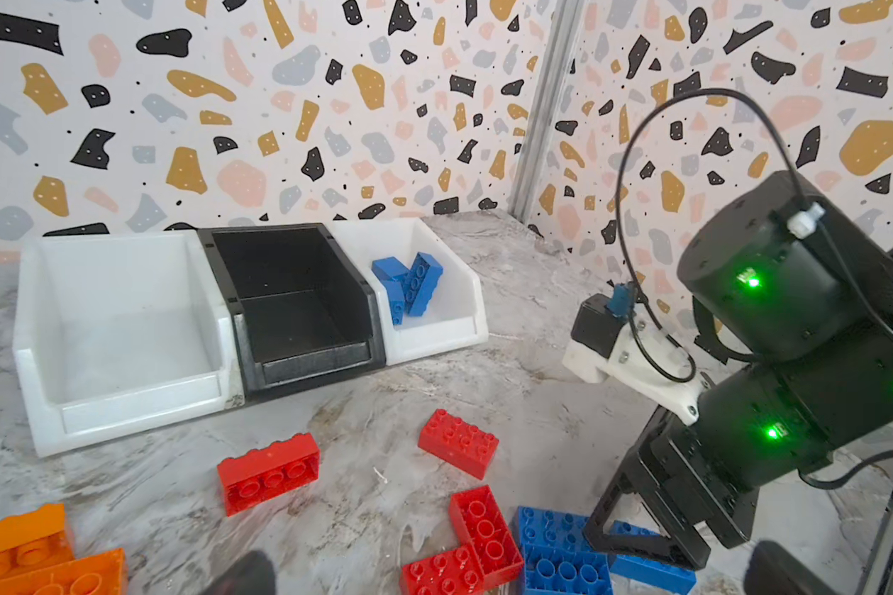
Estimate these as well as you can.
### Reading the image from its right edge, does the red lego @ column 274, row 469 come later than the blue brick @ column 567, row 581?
Yes.

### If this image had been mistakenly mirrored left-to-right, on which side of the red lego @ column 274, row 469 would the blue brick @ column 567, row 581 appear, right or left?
Left.

